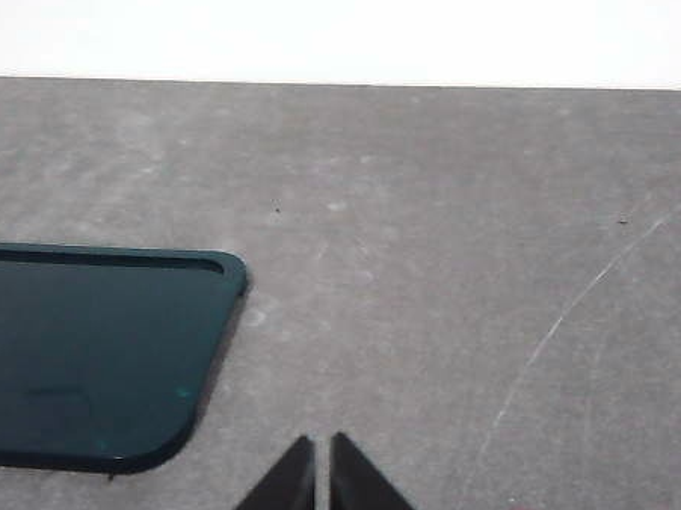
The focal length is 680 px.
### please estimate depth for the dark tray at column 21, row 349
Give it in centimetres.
Somewhere near 32.4 cm.

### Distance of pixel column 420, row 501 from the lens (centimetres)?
25.3 cm or so.

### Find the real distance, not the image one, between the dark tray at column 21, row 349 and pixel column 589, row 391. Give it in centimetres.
Roughly 26.7 cm in a straight line.

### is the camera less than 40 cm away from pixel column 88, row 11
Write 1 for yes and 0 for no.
0

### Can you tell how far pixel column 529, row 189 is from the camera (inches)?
19.3 in, roughly.

